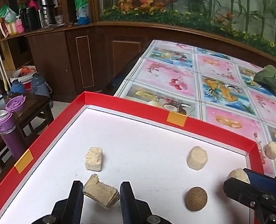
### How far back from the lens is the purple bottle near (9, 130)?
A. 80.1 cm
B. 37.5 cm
B.

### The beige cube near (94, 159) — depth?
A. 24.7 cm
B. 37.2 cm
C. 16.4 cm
C.

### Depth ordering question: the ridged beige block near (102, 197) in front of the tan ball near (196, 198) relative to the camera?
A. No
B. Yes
B.

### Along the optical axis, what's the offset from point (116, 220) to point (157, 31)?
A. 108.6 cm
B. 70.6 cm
A.

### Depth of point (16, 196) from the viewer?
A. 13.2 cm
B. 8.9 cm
A.

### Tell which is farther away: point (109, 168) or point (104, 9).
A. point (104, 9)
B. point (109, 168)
A.

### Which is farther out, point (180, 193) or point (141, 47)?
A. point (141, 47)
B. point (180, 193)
A.

